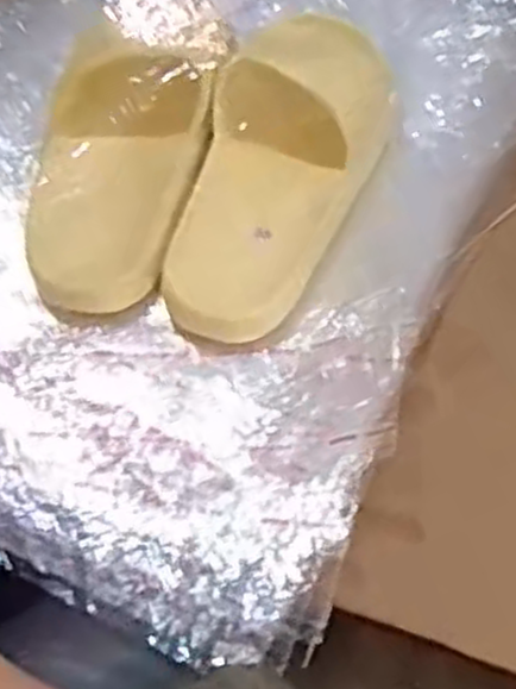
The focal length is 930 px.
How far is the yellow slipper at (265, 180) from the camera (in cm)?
54.4
